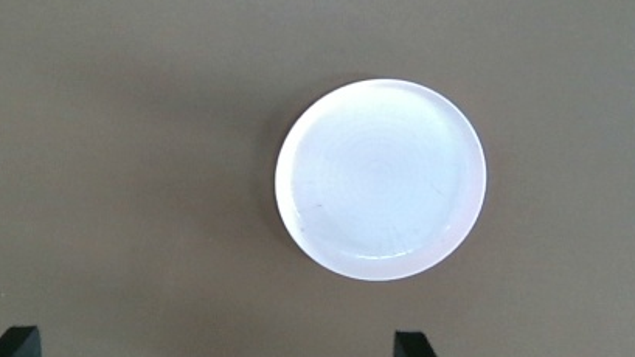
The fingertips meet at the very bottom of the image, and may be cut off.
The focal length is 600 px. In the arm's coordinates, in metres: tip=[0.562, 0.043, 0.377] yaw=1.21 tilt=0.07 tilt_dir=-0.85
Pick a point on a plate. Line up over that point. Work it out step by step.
Plate: pixel (381, 166)
Going straight down, the gripper lands at: (260, 118)
Error right in the picture ≈ 0.107 m
Error up in the picture ≈ -0.044 m
Picture right, in the arm's axes = (cos(yaw), sin(yaw)) = (cos(1.21), sin(1.21)) = (0.353, 0.936)
Picture up, in the arm's axes = (-sin(yaw), cos(yaw)) = (-0.936, 0.353)
Move = error right · picture right + error up · picture up = 0.107 · (0.353, 0.936) + (-0.044) · (-0.936, 0.353) = (0.079, 0.085) m
Target = tip + move = (0.562, 0.043) + (0.079, 0.085) = (0.641, 0.128) m
Distance to move = √(0.079² + 0.085²) = 0.116 m
Lined up already (within 0.02 m)? 0.116 ≥ 0.02, so no
